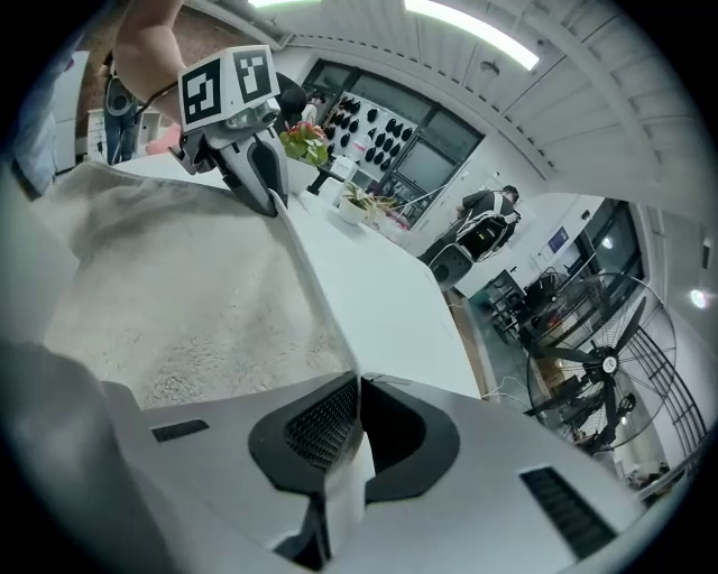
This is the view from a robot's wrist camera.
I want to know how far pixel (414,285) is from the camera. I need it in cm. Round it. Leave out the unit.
32

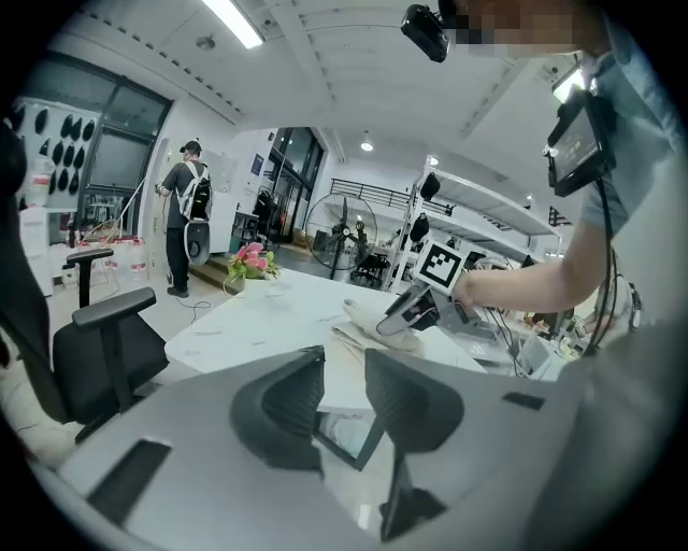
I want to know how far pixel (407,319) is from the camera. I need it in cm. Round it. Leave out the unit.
26

